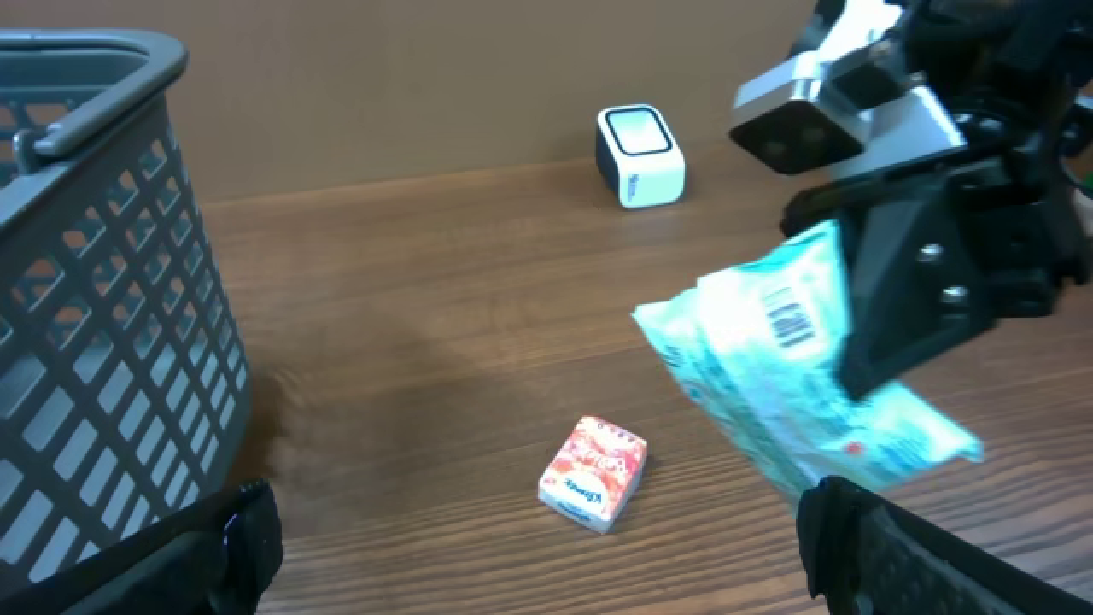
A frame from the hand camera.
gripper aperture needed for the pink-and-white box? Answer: 6.0 centimeters
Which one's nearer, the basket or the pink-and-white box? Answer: the basket
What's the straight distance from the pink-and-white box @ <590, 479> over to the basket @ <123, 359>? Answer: 28.8 centimeters
